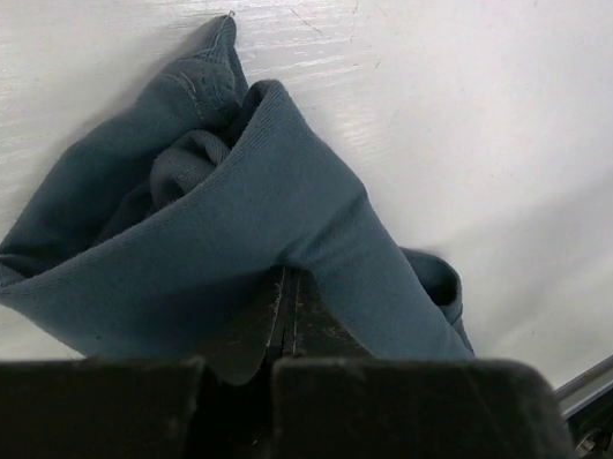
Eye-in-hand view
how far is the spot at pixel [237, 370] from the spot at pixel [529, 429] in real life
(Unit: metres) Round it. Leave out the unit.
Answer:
0.05
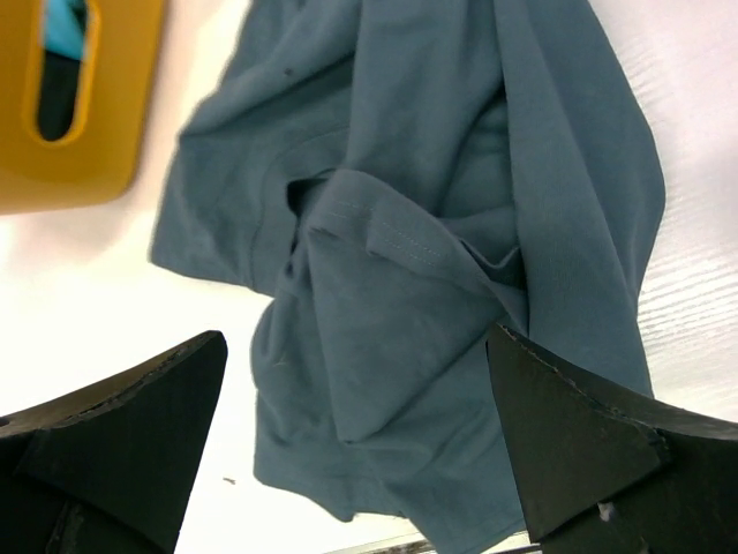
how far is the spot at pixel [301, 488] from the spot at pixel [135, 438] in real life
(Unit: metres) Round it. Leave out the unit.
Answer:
0.23
